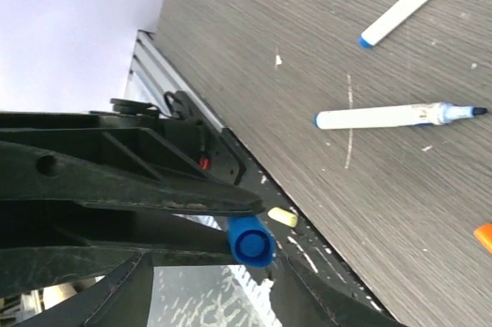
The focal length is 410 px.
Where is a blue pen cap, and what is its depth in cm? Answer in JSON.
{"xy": [251, 242], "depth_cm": 14.6}
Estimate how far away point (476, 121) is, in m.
0.25
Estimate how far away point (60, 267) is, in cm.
15.4
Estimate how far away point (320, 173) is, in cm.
36.8
